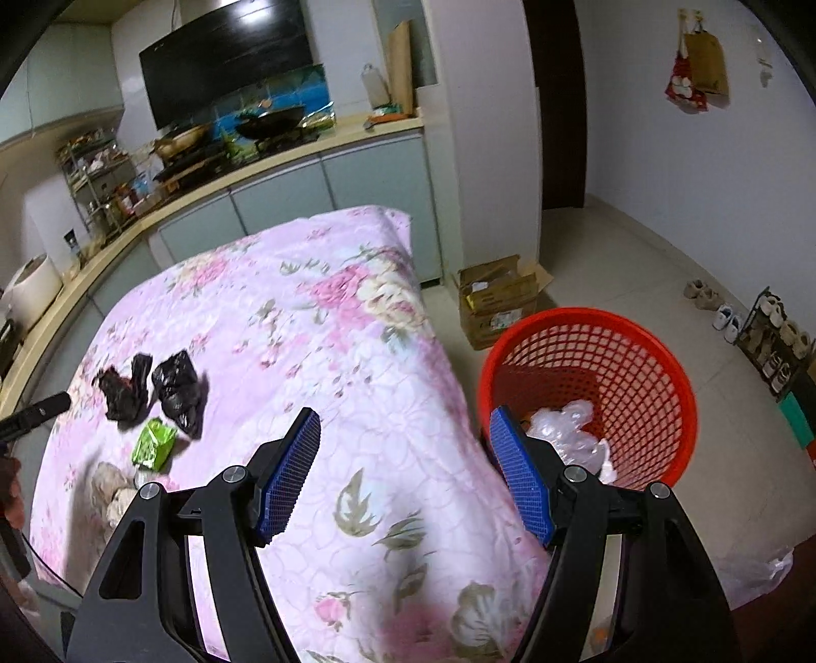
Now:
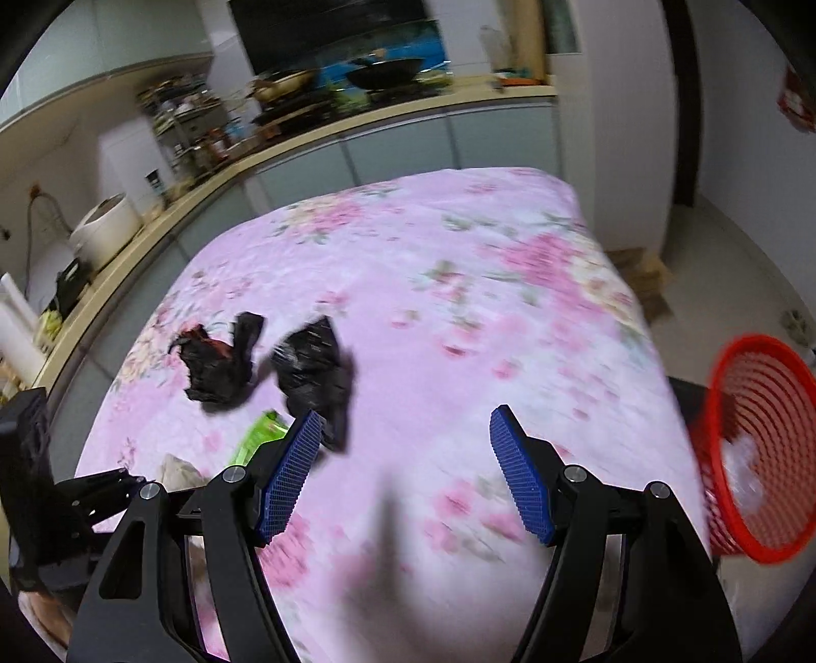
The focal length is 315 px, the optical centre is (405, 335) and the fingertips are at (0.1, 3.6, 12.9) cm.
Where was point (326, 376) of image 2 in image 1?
[186, 388]
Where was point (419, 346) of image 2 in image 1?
[246, 363]
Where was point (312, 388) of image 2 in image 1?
[177, 397]
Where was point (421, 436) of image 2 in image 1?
[239, 421]
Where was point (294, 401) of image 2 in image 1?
[166, 407]
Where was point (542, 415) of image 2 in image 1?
[312, 398]
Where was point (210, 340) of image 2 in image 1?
[120, 378]
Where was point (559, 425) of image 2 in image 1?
[321, 403]
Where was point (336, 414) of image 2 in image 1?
[192, 413]
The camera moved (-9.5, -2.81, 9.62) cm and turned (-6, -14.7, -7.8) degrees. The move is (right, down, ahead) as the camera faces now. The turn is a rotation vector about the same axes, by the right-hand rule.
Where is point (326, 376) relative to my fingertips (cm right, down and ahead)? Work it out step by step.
Same point in image 1: (186, 388)
Lens distortion: too large to triangulate
Depth by eye ≈ 19.8 cm
Right of the camera ≈ -5.1 cm
Down from the camera ≈ 2.7 cm
From the fingertips = (right, down, depth) - fingertips = (-5.1, 2.7, 19.8) - (0.1, 3.6, 12.9) = (-5.2, -0.9, 6.9) cm
Is that point where the fingertips would close? no
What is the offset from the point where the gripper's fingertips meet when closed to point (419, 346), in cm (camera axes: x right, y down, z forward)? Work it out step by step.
Same point in image 1: (246, 363)
Lens distortion: too large to triangulate
Depth by eye ≈ 22.8 cm
Right of the camera = (x - centre x) * depth / focal length = (419 - 405) * 22.8 / 315 = 1.0 cm
Down from the camera = (y - centre y) * depth / focal length = (346 - 335) * 22.8 / 315 = 0.8 cm
From the fingertips = (right, down, depth) - fingertips = (1.0, 0.8, 22.8) - (0.1, 3.6, 12.9) = (0.9, -2.8, 9.9) cm
Is that point where the fingertips would close? no
